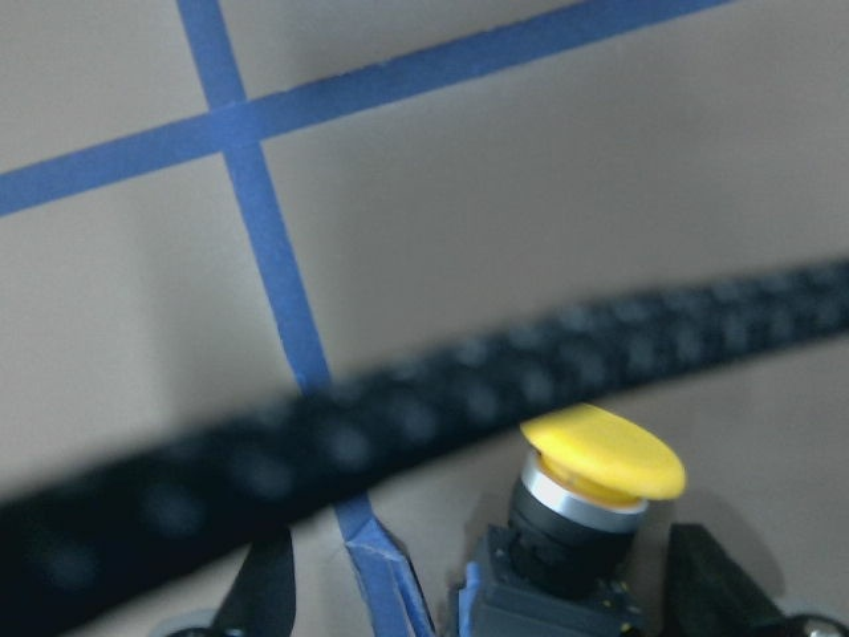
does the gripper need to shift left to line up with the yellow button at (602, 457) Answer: No.
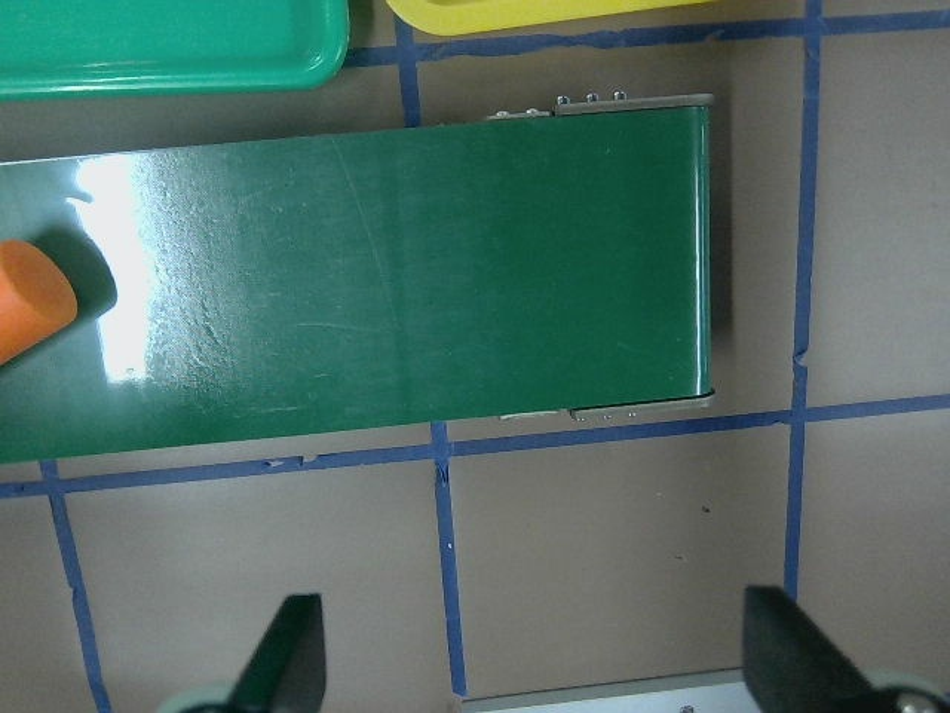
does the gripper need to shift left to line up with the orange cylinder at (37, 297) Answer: Yes.
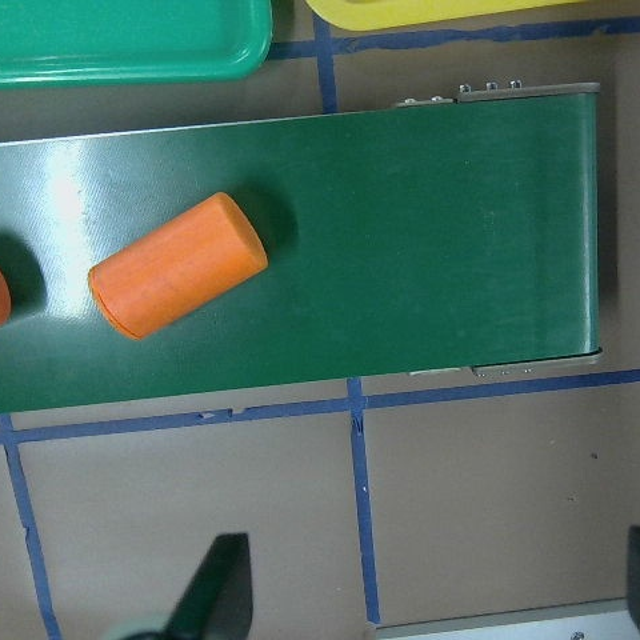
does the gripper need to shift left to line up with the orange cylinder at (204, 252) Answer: Yes.
